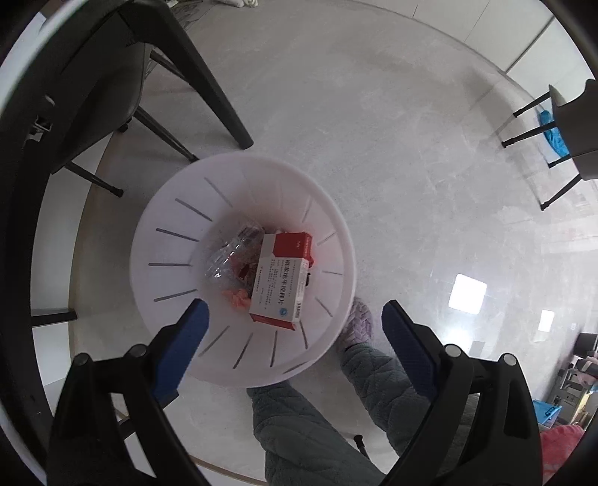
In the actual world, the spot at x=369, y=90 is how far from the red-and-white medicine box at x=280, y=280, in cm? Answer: 80.0cm
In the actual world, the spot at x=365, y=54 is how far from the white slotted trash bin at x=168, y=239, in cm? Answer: 106.1cm
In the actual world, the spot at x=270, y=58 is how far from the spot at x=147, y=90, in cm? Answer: 59.0cm
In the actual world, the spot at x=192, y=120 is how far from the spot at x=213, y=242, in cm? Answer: 63.6cm
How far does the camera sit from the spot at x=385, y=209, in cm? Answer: 68.6cm
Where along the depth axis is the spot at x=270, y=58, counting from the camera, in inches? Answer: 28.9in
